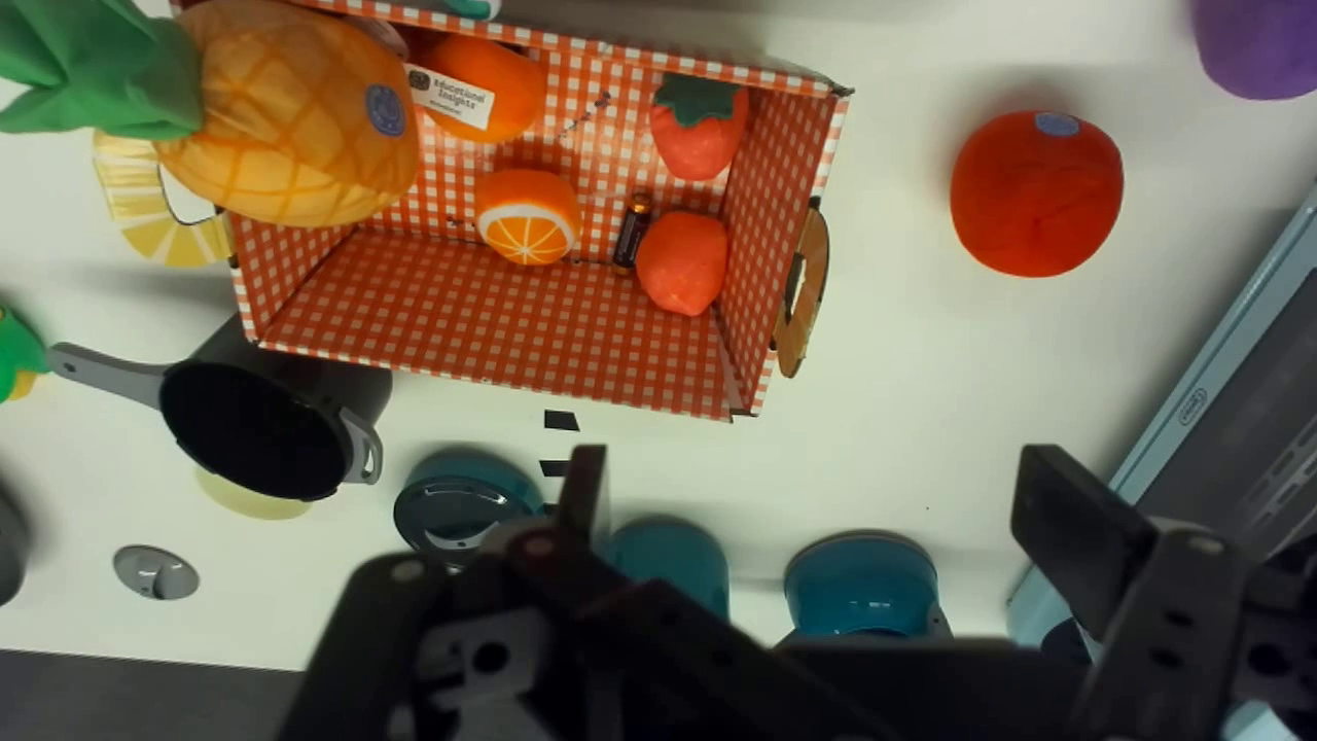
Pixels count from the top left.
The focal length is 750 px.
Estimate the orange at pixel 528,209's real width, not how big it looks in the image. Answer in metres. 0.055 m.
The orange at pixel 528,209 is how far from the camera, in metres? 0.390 m.
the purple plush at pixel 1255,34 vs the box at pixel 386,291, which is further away The box.
